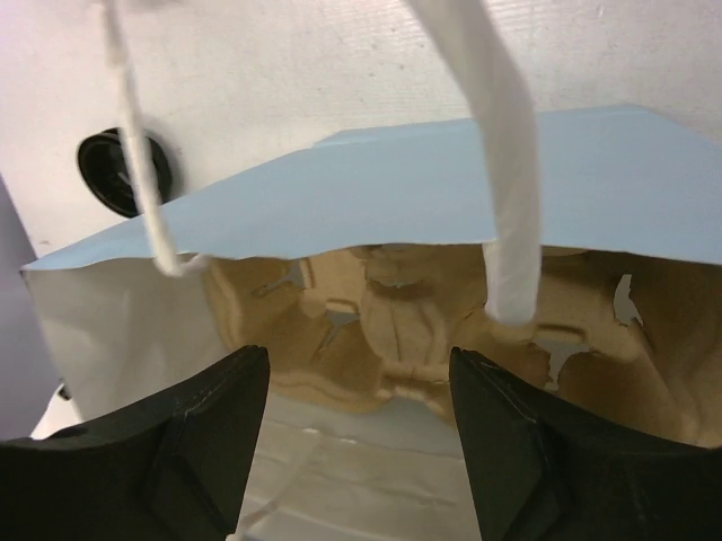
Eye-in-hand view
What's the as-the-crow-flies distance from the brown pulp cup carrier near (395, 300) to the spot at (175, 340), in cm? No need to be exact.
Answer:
11 cm
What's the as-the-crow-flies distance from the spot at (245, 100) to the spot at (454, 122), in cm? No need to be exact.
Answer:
18 cm
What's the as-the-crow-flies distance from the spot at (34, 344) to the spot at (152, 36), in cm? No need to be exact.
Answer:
50 cm
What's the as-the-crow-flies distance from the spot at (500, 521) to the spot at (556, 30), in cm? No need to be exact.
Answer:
30 cm
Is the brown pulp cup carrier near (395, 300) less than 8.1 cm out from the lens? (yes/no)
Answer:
No
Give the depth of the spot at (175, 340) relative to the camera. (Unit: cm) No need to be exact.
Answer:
21 cm
